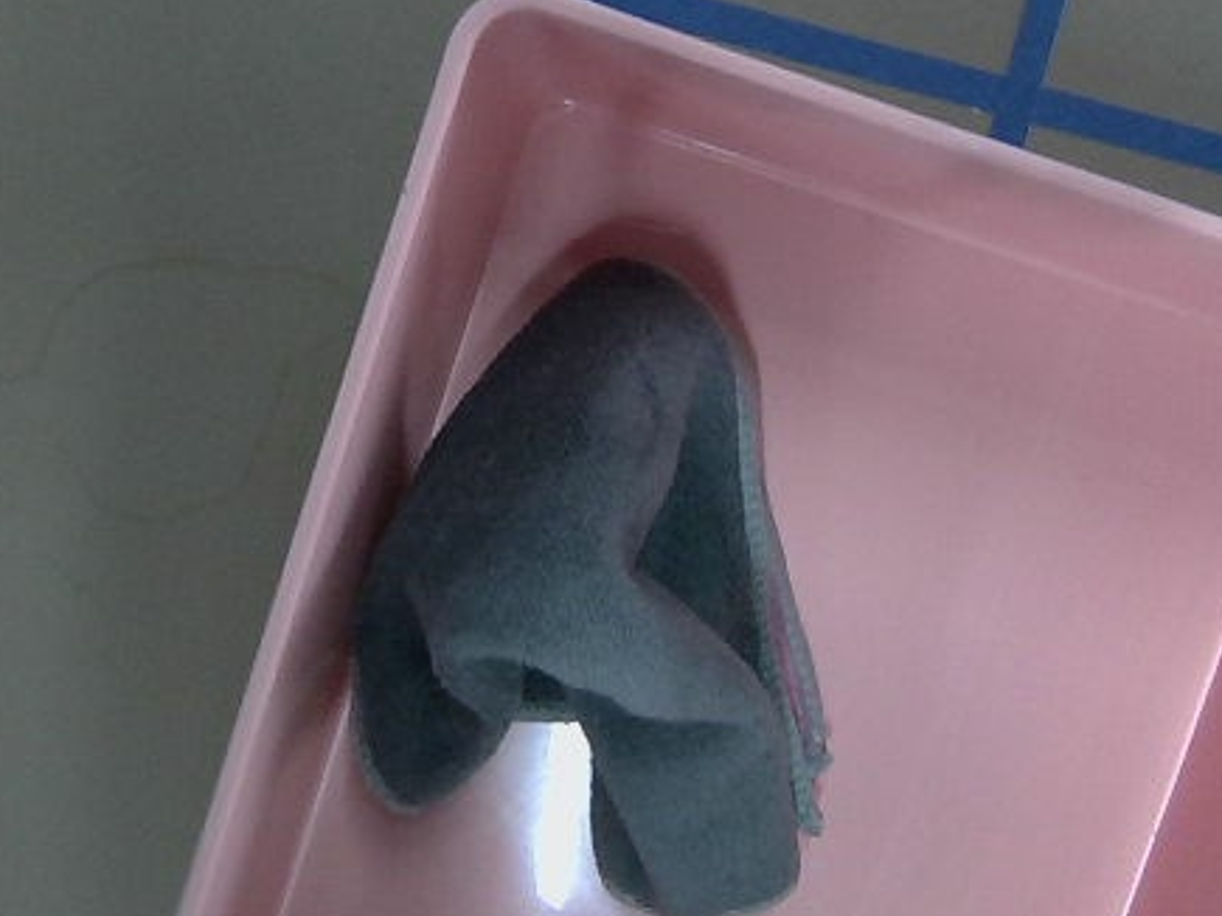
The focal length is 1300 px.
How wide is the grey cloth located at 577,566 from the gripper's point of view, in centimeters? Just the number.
10.9
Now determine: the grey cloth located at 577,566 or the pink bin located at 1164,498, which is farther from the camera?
pink bin
